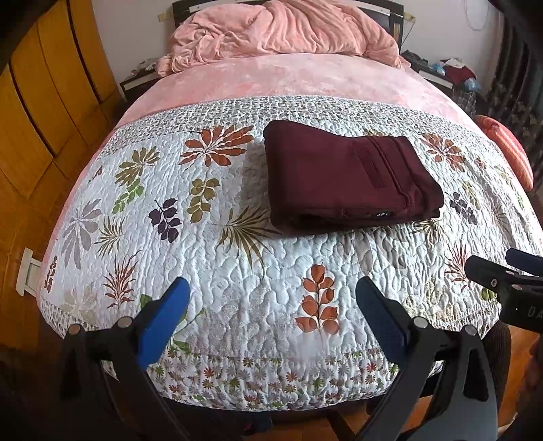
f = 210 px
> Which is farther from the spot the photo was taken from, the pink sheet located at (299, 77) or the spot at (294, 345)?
pink sheet located at (299, 77)
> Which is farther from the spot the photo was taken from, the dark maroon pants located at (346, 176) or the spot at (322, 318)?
dark maroon pants located at (346, 176)
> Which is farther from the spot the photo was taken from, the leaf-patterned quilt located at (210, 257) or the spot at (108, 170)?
spot at (108, 170)
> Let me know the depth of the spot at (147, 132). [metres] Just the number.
0.500
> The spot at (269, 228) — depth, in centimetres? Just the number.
31.6
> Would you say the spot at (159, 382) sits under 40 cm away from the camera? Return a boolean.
True
